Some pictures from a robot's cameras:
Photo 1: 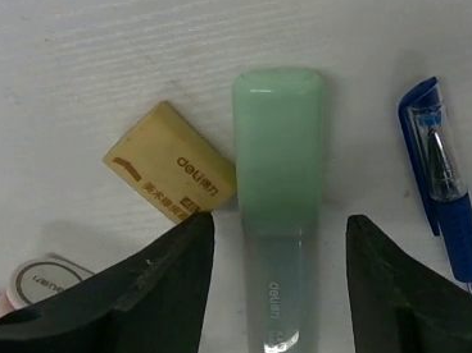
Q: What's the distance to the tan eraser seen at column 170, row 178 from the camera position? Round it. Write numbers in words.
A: fourteen centimetres
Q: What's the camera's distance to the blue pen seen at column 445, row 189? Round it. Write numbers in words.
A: fourteen centimetres
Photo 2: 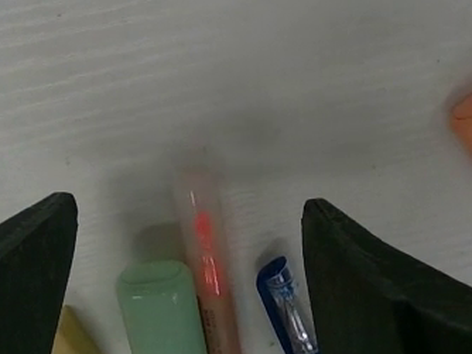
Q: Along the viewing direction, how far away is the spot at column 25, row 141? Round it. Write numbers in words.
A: sixteen centimetres
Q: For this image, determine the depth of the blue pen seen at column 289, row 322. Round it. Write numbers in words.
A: eighteen centimetres
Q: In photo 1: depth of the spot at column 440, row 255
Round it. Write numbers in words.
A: fifteen centimetres
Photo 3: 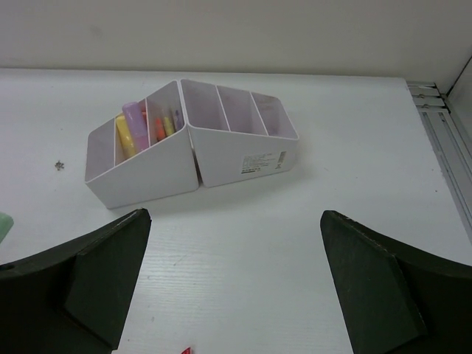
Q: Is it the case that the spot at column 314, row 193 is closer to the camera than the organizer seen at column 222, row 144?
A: no
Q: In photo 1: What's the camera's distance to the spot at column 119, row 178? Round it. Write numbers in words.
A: sixteen centimetres
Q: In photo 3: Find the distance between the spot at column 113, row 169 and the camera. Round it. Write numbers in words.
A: thirty-six centimetres
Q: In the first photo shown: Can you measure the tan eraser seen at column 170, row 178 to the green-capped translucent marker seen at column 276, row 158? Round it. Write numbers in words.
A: three centimetres
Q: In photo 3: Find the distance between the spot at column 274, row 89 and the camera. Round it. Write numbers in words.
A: fifty-seven centimetres
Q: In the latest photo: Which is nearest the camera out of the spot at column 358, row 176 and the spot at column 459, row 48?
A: the spot at column 358, row 176
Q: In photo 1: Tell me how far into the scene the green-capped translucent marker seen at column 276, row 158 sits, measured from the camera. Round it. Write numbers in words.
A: thirteen centimetres
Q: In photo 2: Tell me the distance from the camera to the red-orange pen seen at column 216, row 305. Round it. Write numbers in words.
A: eighteen centimetres
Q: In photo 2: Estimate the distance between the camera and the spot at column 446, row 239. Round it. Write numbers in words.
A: eighteen centimetres
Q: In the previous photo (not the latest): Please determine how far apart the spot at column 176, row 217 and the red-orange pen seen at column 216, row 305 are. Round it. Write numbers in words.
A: three centimetres
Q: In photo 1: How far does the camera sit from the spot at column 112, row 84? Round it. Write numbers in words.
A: fifteen centimetres
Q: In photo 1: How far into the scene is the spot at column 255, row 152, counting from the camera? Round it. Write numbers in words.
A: fourteen centimetres
